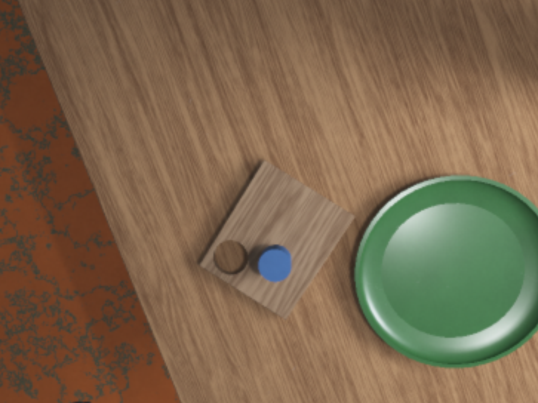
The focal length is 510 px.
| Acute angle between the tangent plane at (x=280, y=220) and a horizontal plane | 0° |
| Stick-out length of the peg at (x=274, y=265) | 2.8 centimetres |
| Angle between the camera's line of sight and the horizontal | 85° |
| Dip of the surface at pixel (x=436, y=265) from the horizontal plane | 0° |
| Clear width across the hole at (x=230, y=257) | 3.5 centimetres |
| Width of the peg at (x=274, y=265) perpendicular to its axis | 3.1 centimetres |
